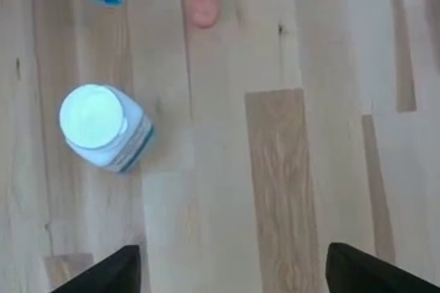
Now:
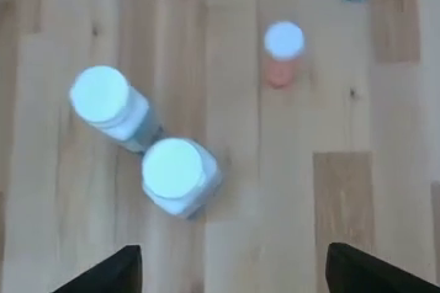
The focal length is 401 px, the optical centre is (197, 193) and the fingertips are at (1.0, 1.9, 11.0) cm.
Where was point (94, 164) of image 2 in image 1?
[18, 120]
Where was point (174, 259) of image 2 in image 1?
[112, 215]
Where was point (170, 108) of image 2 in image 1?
[93, 56]
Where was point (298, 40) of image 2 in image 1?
out of view
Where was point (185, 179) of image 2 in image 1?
[111, 130]
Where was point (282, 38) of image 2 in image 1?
out of view
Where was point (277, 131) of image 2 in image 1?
[207, 73]
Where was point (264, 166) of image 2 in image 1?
[196, 111]
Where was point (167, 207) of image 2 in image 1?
[96, 161]
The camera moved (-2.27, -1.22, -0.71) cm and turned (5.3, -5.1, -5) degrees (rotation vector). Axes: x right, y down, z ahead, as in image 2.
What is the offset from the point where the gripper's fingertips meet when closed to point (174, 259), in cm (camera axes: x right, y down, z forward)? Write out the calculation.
Same point in image 1: (112, 215)
Lens distortion: small
With the camera's turn undone = (112, 215) rotated by (-5.3, 5.1, 5) degrees = (145, 246)
Shift in x = 145 - 174 = -29 px
Pixels from centre = 145 - 197 = -52 px
Depth = (focal length * move right - pixels from centre * move ahead) / shift = (401 * (-2.27) - (-52) * (-0.71)) / (-29) = (-910.27 - 36.92) / (-29) = -947.19 / (-29) = 32.7 cm
Right of the camera = (x - centre x) * depth / focal length = (174 - 197) * 32.7 / 401 = -1.9 cm
Down from the camera = (y - centre y) * depth / focal length = (259 - 193) * 32.7 / 401 = 5.4 cm
Offset = (right, down, depth) - fingertips = (-1.9, 5.4, 32.7) - (1.0, 1.9, 11.0) = (-2.9, 3.5, 21.7) cm
Between the fingers? no
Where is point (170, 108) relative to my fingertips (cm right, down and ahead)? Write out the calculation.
Same point in image 1: (93, 56)
Lens distortion: small
With the camera's turn undone = (93, 56) rotated by (-5.3, 5.1, 5) degrees = (143, 92)
Shift in x = 143 - 170 = -27 px
Pixels from centre = 143 - 197 = -54 px
Depth = (focal length * move right - pixels from centre * move ahead) / shift = (401 * (-2.27) - (-54) * (-0.71)) / (-27) = (-910.27 - 38.34) / (-27) = -948.61 / (-27) = 35.1 cm
Right of the camera = (x - centre x) * depth / focal length = (170 - 197) * 35.1 / 401 = -2.4 cm
Down from the camera = (y - centre y) * depth / focal length = (108 - 193) * 35.1 / 401 = -7.4 cm
Offset = (right, down, depth) - fingertips = (-2.4, -7.4, 35.1) - (1.0, 1.9, 11.0) = (-3.4, -9.3, 24.1) cm
Between the fingers? no
